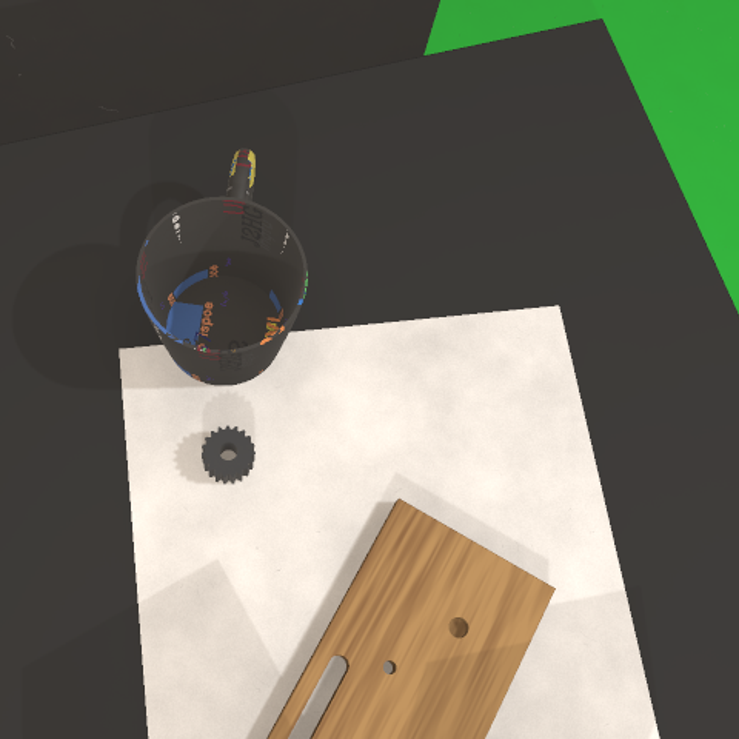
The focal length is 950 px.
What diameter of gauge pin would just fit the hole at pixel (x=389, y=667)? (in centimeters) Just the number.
0.6
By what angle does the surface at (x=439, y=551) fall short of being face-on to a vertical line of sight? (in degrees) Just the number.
0
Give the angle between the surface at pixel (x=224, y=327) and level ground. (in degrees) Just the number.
0
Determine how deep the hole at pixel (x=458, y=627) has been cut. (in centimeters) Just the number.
0.6
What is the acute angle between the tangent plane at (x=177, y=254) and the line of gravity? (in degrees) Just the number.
6
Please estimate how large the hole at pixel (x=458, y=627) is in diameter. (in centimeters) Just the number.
0.9
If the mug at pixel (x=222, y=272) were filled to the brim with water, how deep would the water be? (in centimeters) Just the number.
6.7
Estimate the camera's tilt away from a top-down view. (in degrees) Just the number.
20
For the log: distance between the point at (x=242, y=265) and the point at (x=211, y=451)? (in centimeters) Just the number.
9.7
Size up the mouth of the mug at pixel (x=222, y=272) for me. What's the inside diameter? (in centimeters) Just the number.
7.2
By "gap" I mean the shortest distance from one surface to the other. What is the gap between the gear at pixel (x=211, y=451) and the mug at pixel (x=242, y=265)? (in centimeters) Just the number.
2.2
